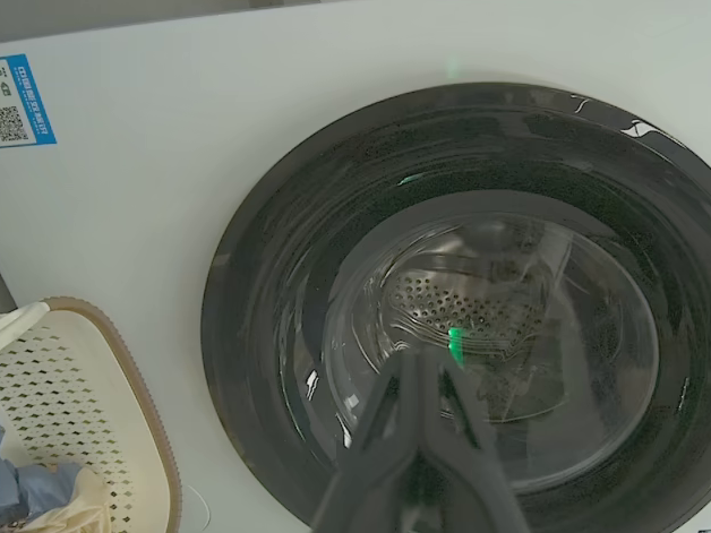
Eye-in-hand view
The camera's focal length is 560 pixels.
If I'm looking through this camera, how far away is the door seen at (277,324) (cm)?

44.9

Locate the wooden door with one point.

no wooden door in this image

